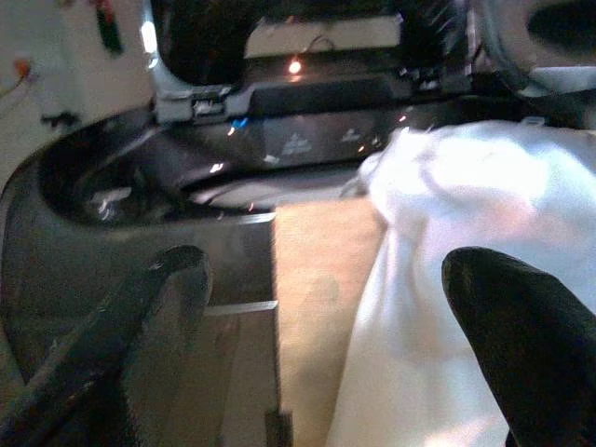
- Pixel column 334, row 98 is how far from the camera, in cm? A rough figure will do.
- 57 cm.
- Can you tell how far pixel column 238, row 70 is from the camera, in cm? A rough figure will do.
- 52 cm.
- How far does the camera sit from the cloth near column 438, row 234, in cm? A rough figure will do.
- 18 cm.
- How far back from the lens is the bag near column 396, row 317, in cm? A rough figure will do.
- 19 cm.
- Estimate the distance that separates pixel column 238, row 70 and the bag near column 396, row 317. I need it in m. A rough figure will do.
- 0.44 m.
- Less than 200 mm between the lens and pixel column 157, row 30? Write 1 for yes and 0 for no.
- 0
